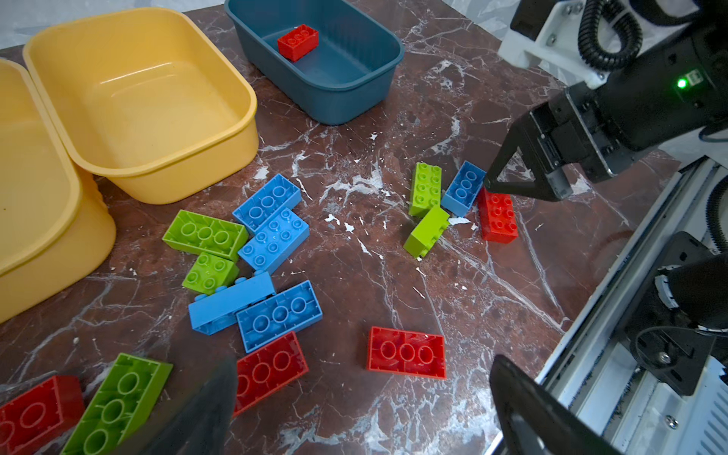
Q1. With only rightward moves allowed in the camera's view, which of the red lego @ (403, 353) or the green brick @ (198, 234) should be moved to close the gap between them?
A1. the green brick

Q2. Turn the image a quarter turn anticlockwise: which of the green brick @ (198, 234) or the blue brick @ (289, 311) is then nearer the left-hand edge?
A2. the green brick

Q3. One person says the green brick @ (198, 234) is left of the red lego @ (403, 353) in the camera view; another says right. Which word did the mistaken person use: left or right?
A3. right

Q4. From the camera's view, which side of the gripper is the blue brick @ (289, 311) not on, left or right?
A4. right

